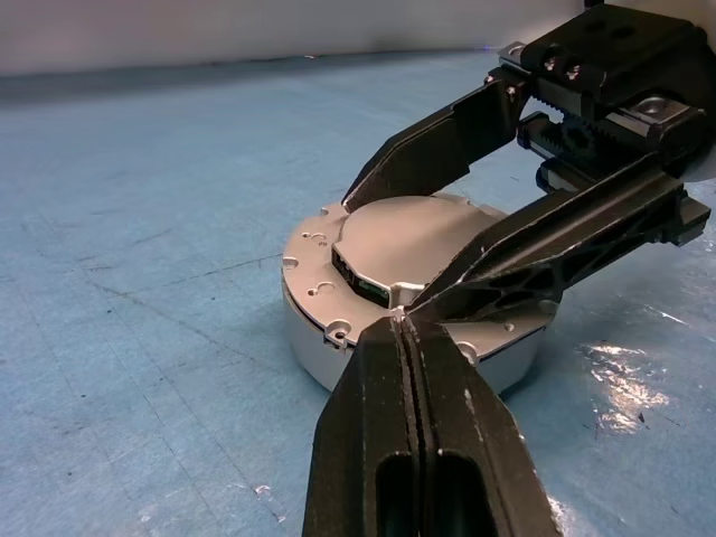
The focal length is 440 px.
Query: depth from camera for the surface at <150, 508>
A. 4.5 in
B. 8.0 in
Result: A
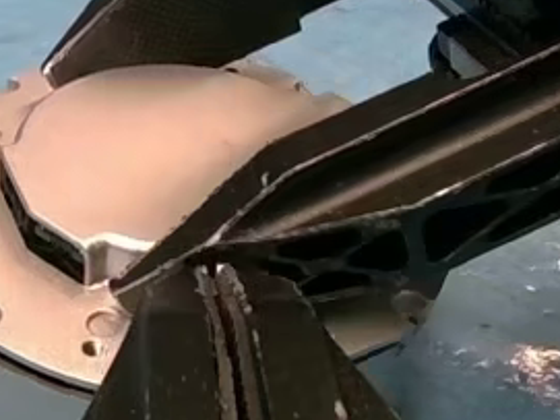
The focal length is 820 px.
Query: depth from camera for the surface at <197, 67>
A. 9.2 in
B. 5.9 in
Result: B
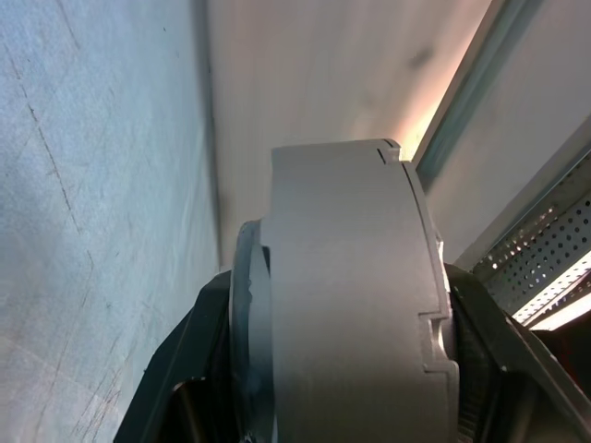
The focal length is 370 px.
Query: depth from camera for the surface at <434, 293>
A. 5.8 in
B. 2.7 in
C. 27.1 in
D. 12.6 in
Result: B
